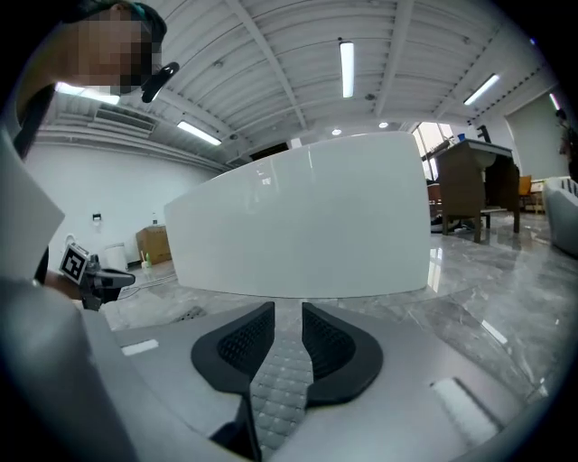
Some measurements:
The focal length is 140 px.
**Who is nearer to the camera, point (x=284, y=327) or point (x=187, y=209)?**
point (x=284, y=327)

**From where this photo was taken, how far away is point (x=221, y=201), in inches?**
20.4 in

**Pick the farther one: point (x=302, y=250) or point (x=284, y=129).**
point (x=284, y=129)

**closer one? point (x=393, y=271) / point (x=222, y=268)**
point (x=393, y=271)

**distance point (x=302, y=250) and point (x=221, y=201)
(in inches)**
14.8 in

**Point (x=393, y=271) is how far from point (x=187, y=209), in inches?**
35.8 in

**Roughly how far is point (x=222, y=268) from point (x=284, y=327) in the actual scene, in inches?**
14.9 in

